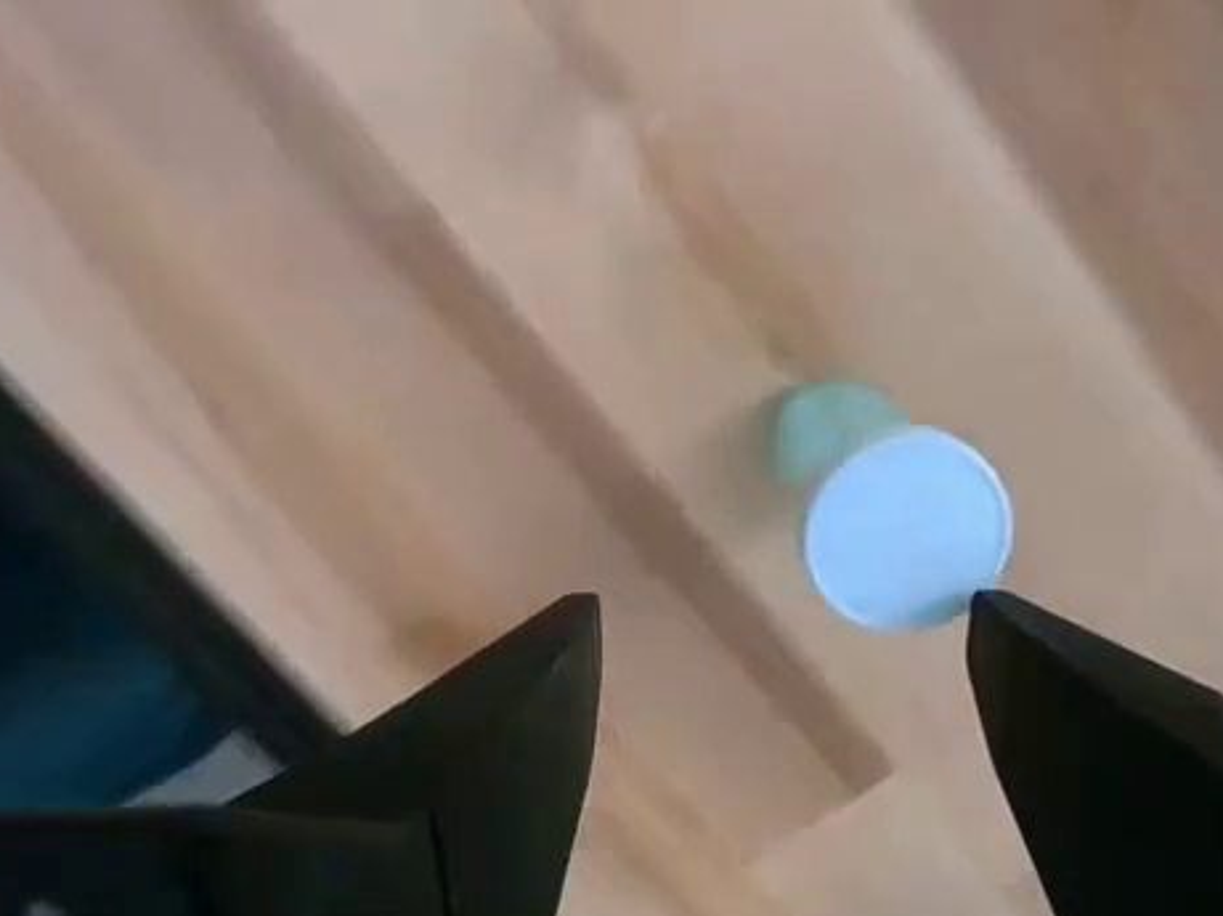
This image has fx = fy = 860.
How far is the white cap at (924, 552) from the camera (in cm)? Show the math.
Actual size ≈ 2.3 cm
Endpoints: (848, 461), (967, 603)
Apparent size = √((967 - 848)² + (603 - 461)²) = 185 px
Distance = focal length × actual size / apparent size = 860 × 2.3 / 185 = 10.7 cm
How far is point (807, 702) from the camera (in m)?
0.186
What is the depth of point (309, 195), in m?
0.167
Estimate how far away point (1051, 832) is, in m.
0.085
